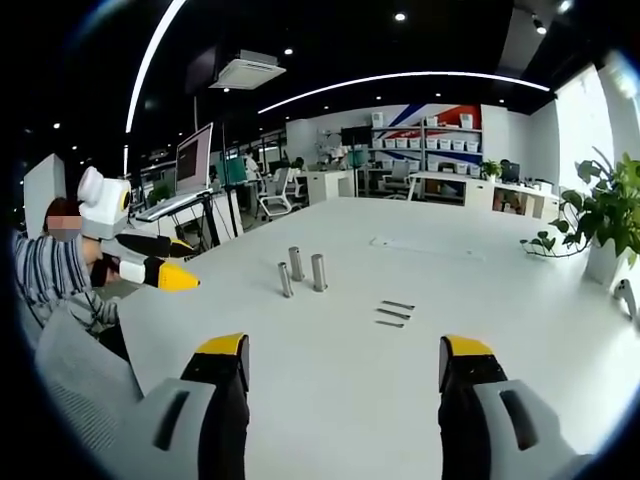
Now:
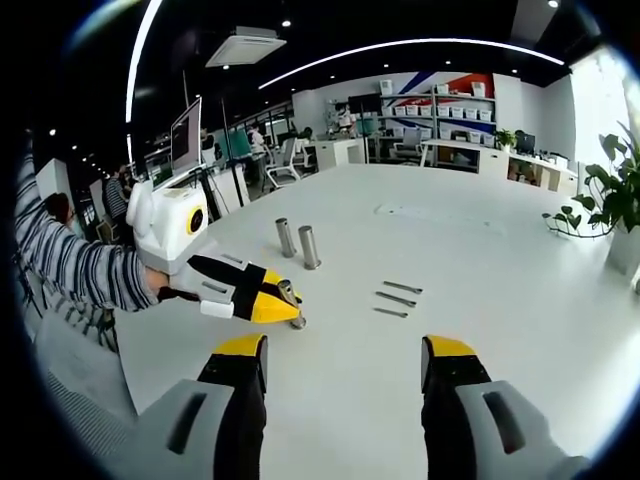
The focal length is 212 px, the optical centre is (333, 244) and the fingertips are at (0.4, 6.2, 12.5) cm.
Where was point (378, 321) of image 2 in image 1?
[380, 333]
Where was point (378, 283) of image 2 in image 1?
[378, 302]
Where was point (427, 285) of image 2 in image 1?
[419, 303]
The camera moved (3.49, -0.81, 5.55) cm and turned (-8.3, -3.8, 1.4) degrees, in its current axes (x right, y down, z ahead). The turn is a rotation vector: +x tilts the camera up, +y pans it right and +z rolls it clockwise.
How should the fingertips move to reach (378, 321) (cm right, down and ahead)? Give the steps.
Match in image 1: (380, 333)
Lens distortion: too large to triangulate
Depth by eye ≈ 21.9 cm
Right of the camera ≈ 5.0 cm
Down from the camera ≈ 8.5 cm
From the fingertips = (right, down, depth) - fingertips = (5.0, 8.5, 21.9) - (0.4, 6.2, 12.5) = (4.6, 2.3, 9.4) cm
Is that point where the fingertips would close? no
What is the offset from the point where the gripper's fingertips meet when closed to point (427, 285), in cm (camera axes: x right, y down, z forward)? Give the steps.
Match in image 1: (419, 303)
Lens distortion: too large to triangulate
Depth by eye ≈ 25.5 cm
Right of the camera ≈ 12.3 cm
Down from the camera ≈ 5.4 cm
From the fingertips = (right, down, depth) - fingertips = (12.3, 5.4, 25.5) - (0.4, 6.2, 12.5) = (11.9, -0.8, 13.0) cm
Is that point where the fingertips would close? no
